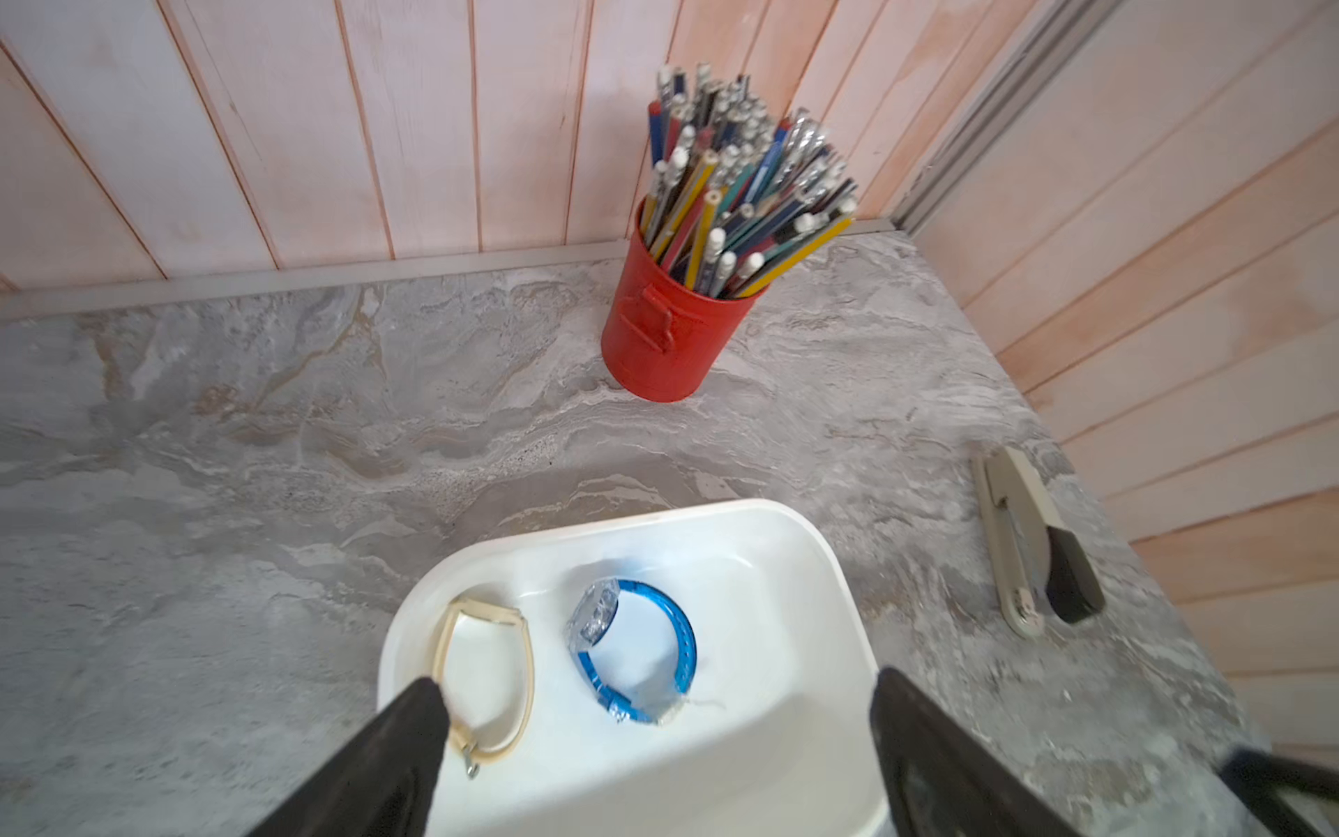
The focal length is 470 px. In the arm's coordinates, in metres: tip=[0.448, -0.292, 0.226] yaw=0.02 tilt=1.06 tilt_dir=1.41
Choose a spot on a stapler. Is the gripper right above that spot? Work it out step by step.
Stapler: pixel (1030, 544)
Going straight down, the gripper lands at: (551, 725)
Gap right in the picture ≈ 0.365 m
Gap up in the picture ≈ 0.118 m
Picture right, in the arm's axes = (cos(yaw), sin(yaw)) = (cos(0.02), sin(0.02)) = (1.000, 0.020)
Picture up, in the arm's axes = (-sin(yaw), cos(yaw)) = (-0.020, 1.000)
Move = gap right × picture right + gap up × picture up = 0.365 × (1.000, 0.020) + 0.118 × (-0.020, 1.000) = (0.363, 0.125) m
New position = tip + move = (0.448, -0.292) + (0.363, 0.125) = (0.811, -0.167) m
Length of the move = √(0.363² + 0.125²) = 0.384 m
Lined up (within 0.02 m)? 0.384 ≥ 0.02, so no
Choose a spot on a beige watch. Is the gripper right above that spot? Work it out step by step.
Beige watch: pixel (526, 672)
Going straight down, the gripper lands at: (551, 725)
Gap right in the picture ≈ -0.018 m
Gap up in the picture ≈ 0.023 m
Picture right, in the arm's axes = (cos(yaw), sin(yaw)) = (cos(0.02), sin(0.02)) = (1.000, 0.020)
Picture up, in the arm's axes = (-sin(yaw), cos(yaw)) = (-0.020, 1.000)
Move = gap right × picture right + gap up × picture up = -0.018 × (1.000, 0.020) + 0.023 × (-0.020, 1.000) = (-0.018, 0.023) m
New position = tip + move = (0.448, -0.292) + (-0.018, 0.023) = (0.430, -0.269) m
Length of the move = √((-0.018)² + 0.023²) = 0.029 m
Lined up (within 0.02 m)? 0.029 ≥ 0.02, so no
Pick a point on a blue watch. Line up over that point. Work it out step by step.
Blue watch: pixel (683, 638)
Going straight down, the gripper lands at: (551, 725)
Gap right in the picture ≈ 0.071 m
Gap up in the picture ≈ 0.042 m
Picture right, in the arm's axes = (cos(yaw), sin(yaw)) = (cos(0.02), sin(0.02)) = (1.000, 0.020)
Picture up, in the arm's axes = (-sin(yaw), cos(yaw)) = (-0.020, 1.000)
Move = gap right × picture right + gap up × picture up = 0.071 × (1.000, 0.020) + 0.042 × (-0.020, 1.000) = (0.070, 0.043) m
New position = tip + move = (0.448, -0.292) + (0.070, 0.043) = (0.518, -0.249) m
Length of the move = √(0.070² + 0.043²) = 0.082 m
Already lined up (within 0.02 m)? 0.082 ≥ 0.02, so no
